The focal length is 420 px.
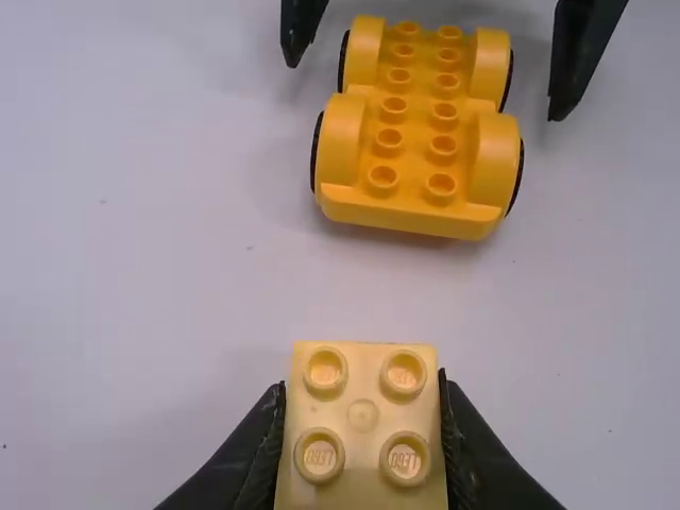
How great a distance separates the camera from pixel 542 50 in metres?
0.20

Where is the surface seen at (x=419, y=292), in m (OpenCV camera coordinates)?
(0.021, 0.010, 0.123)

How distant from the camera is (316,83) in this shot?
0.18 meters

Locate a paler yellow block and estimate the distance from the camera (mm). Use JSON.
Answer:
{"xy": [361, 425], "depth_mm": 81}

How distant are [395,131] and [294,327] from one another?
0.07 meters

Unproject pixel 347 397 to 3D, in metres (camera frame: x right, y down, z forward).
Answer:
(0.000, 0.028, 0.084)

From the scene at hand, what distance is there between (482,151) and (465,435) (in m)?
0.07

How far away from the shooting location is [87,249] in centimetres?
12.8

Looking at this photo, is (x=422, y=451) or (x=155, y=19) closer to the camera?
(x=422, y=451)

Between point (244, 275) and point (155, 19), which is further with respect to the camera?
point (155, 19)

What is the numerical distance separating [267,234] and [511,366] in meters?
0.08

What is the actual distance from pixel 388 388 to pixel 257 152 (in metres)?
0.10

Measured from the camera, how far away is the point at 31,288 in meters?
0.12

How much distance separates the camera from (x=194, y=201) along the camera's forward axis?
14.0 centimetres

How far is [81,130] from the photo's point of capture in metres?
0.16

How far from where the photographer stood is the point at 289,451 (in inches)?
3.14

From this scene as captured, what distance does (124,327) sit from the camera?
0.376ft

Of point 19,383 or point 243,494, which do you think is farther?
point 19,383
